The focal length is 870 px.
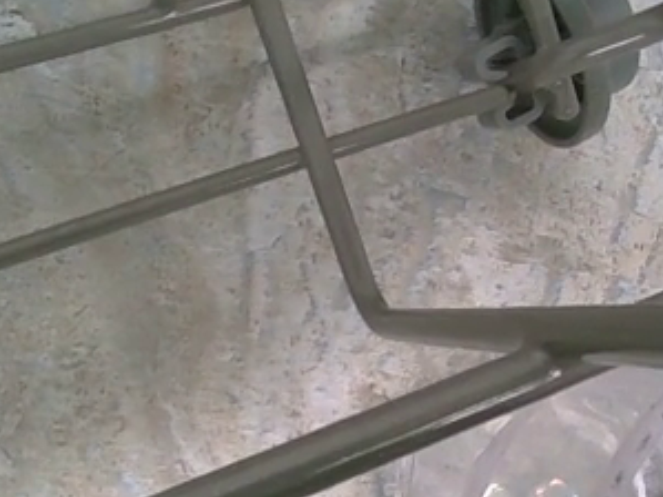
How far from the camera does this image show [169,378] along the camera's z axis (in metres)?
0.160

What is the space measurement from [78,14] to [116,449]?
0.255ft

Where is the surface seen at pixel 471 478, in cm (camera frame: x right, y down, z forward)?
(2.8, 4.5, 16.7)

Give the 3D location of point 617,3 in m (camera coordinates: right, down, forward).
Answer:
(0.048, -0.041, 0.146)

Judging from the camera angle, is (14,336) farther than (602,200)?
No

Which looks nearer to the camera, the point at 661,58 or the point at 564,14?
the point at 564,14

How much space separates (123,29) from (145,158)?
0.023m

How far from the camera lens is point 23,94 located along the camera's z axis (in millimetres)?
160

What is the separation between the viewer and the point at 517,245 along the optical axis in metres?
0.176

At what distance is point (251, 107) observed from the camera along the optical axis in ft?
0.550

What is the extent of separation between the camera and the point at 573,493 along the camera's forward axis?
168 millimetres

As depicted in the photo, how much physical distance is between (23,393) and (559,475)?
0.102 meters

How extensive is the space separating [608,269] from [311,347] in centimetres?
6.5

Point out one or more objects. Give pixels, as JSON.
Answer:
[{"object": "dish rack", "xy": [276, 43]}]

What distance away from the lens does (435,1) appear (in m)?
0.177

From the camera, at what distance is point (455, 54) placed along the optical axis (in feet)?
0.580

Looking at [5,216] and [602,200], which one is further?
[602,200]

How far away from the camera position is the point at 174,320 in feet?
0.529
